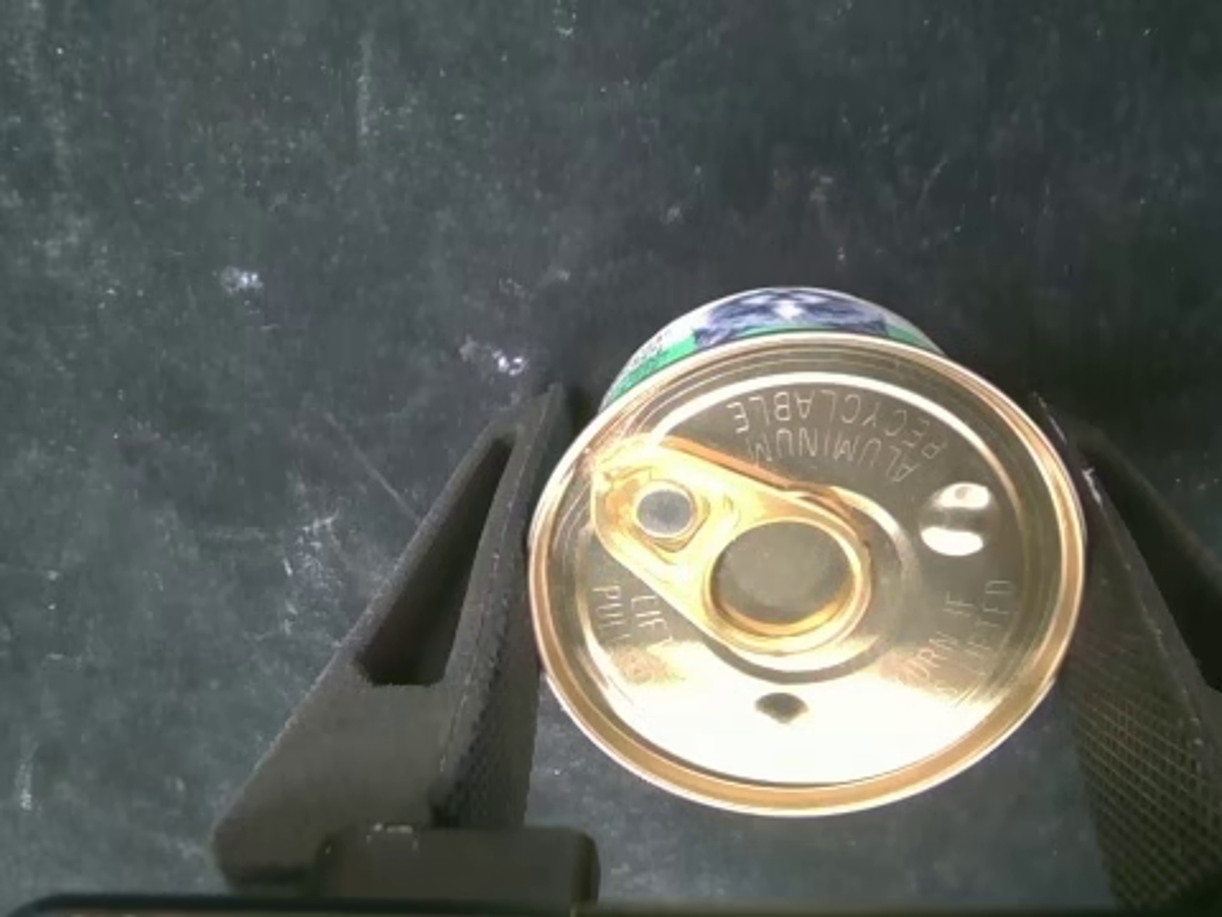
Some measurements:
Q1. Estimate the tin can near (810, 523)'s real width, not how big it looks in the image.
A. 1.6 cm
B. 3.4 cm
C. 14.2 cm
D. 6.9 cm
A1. D.

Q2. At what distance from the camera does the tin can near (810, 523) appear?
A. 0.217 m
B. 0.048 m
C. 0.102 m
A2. C.

